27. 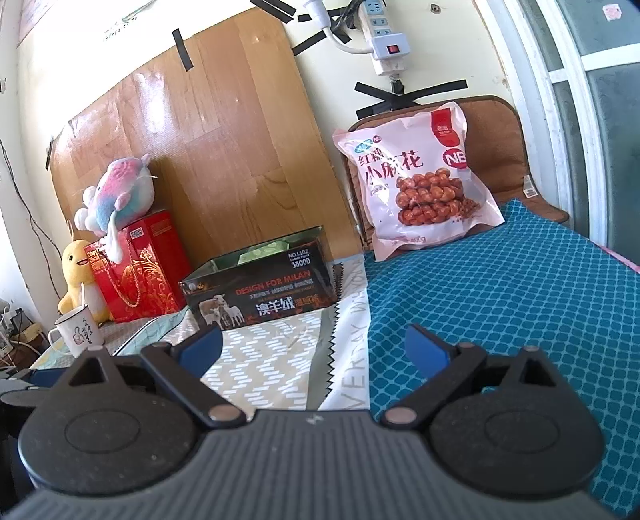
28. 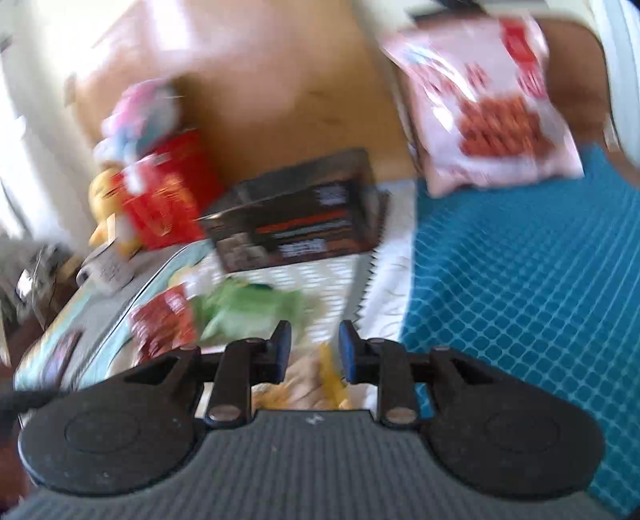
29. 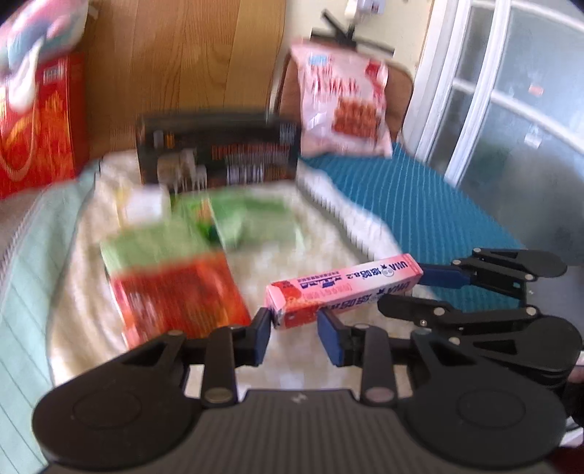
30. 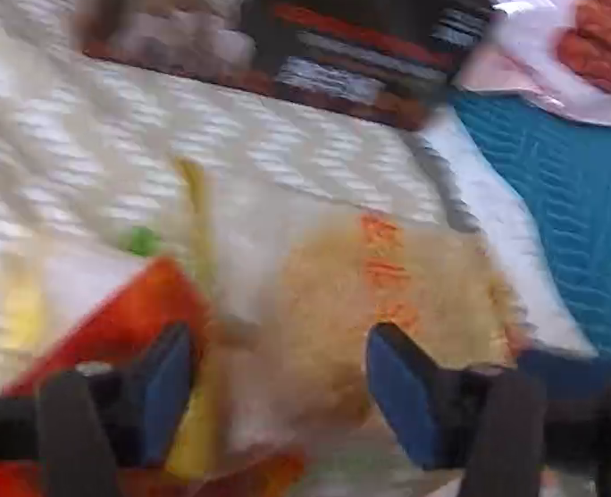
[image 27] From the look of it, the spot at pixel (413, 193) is 16.5 inches from the camera.
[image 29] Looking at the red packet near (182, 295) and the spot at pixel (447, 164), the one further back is the spot at pixel (447, 164).
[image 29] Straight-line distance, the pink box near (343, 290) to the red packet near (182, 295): 4.2 inches.
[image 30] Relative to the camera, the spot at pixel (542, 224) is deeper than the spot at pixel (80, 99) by 3.9 inches.
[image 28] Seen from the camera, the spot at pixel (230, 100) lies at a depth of 18.7 inches.
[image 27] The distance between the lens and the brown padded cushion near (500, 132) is 18.1 inches.
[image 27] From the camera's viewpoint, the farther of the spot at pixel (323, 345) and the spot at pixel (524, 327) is the spot at pixel (323, 345).
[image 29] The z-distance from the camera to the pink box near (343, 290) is 6.3 inches.
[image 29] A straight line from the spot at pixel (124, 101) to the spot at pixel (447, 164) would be 30.1 inches long.
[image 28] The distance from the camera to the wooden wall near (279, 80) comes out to 16.8 inches.
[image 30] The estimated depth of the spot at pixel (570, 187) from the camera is 15.6 inches.
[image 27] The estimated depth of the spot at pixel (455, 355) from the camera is 3.4 inches.
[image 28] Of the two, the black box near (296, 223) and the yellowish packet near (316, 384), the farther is the black box.
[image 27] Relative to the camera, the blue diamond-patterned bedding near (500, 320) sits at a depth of 8.8 inches.
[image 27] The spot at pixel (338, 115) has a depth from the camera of 20.1 inches.
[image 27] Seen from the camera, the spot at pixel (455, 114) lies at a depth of 17.4 inches.
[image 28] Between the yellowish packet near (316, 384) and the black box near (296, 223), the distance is 7.1 inches.
